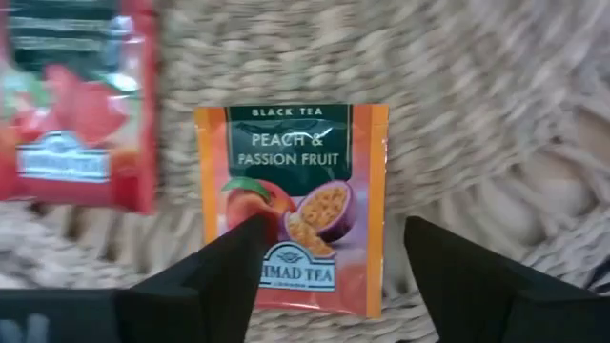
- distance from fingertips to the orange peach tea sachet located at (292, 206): 0.7 inches
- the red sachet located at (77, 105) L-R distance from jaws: Left by 3.6 inches
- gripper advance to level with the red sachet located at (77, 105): 0.6 inches
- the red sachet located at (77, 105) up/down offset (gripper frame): Up by 1.6 inches
